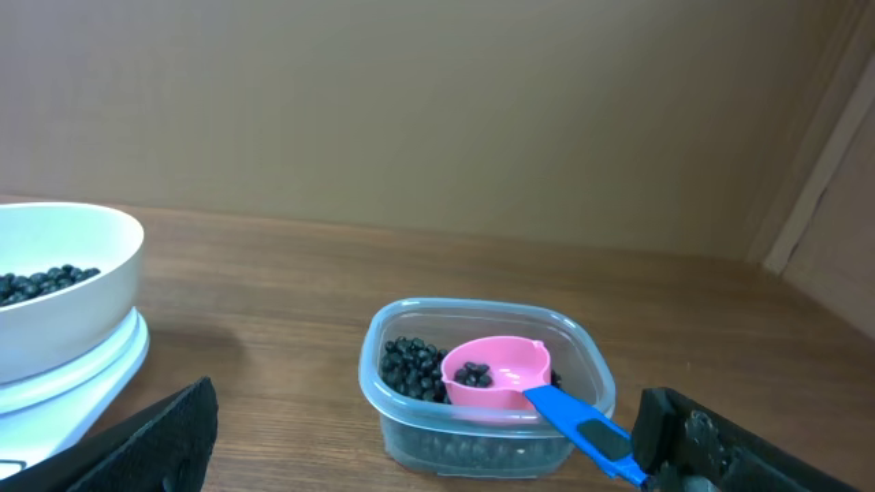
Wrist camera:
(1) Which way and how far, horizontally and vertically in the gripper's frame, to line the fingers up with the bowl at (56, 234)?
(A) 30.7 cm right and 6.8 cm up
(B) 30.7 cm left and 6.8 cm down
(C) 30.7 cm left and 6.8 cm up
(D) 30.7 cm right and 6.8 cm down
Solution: B
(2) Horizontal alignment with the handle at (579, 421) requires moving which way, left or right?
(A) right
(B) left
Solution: A
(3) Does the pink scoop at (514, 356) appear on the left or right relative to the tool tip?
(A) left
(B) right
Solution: B
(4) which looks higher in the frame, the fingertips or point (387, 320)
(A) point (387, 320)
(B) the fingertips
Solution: A
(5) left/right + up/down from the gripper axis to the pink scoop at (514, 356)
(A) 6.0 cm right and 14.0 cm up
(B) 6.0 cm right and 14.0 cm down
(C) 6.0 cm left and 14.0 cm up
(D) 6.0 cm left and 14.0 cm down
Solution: B
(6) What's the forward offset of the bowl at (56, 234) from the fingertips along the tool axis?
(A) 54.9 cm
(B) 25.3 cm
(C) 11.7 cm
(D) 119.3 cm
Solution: B
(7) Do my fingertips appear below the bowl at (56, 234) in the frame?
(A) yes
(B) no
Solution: A
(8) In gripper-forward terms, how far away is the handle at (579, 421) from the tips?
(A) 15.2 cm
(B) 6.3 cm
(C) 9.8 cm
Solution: C
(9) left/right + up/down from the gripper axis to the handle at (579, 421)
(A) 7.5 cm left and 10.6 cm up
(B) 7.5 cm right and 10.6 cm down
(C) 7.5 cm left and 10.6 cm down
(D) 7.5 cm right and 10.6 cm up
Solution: B
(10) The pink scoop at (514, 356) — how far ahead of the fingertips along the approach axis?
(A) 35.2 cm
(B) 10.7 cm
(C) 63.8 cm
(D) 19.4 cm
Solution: D
